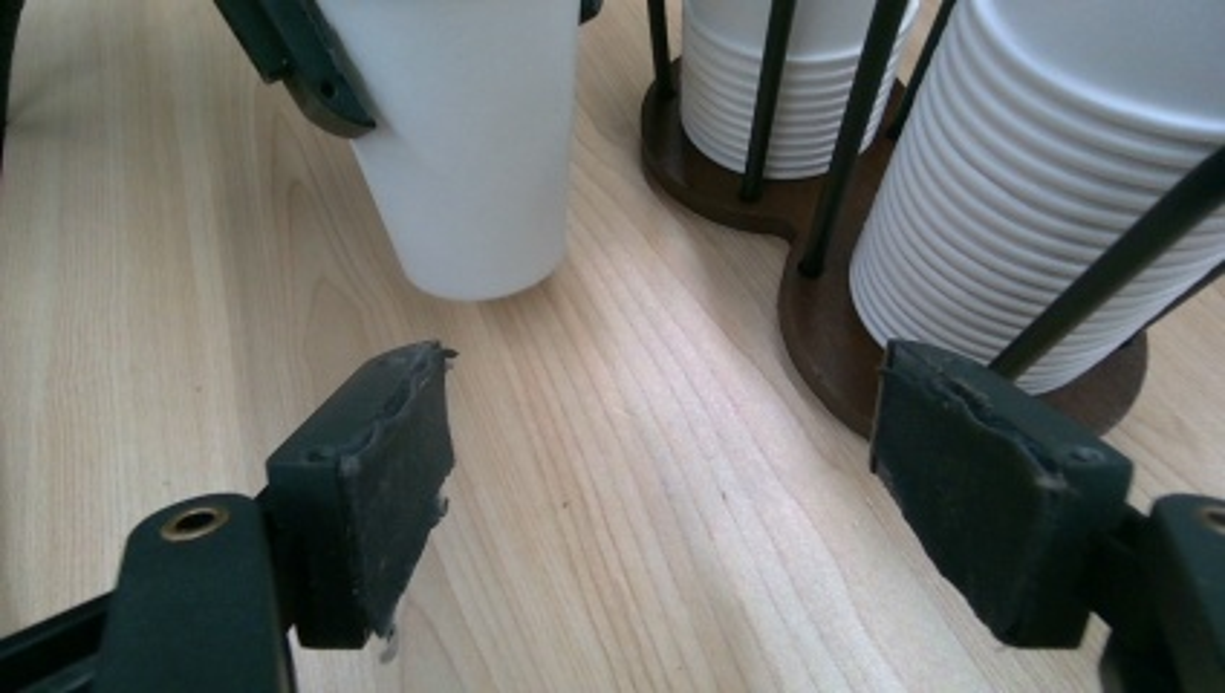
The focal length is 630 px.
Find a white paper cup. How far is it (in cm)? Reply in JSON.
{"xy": [460, 64], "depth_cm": 13.3}
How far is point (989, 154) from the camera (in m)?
0.127
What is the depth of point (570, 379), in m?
0.207
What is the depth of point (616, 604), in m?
0.171
